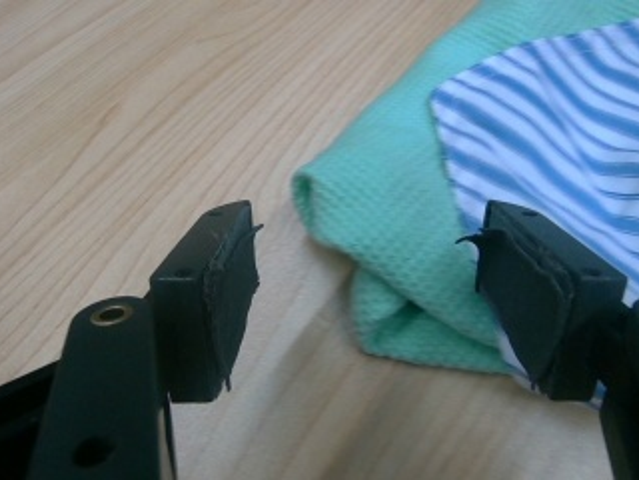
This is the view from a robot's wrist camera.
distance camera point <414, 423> 0.111 m
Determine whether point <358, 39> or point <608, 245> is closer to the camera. Point <608, 245>
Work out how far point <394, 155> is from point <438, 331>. 0.049 m
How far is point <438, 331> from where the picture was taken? 0.116 m
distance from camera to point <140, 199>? 0.155 m
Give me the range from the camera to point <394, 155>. 0.106 m
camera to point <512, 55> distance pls 0.124 m
